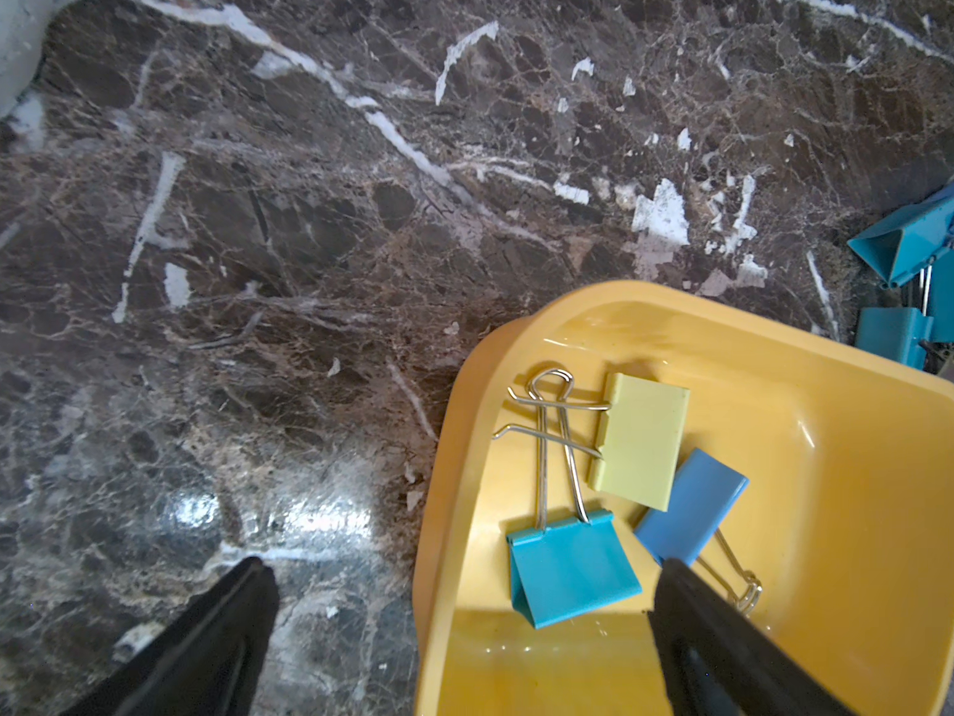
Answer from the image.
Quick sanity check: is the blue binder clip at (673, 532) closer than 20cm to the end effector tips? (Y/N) Y
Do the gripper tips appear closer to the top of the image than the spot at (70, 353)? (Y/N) N
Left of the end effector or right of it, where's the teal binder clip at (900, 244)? right
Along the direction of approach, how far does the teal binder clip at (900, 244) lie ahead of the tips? approximately 15.6cm
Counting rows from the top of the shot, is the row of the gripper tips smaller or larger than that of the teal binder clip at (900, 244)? larger
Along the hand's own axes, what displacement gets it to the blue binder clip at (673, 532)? 9.4cm to the right; 6.7cm down; 6.8cm forward
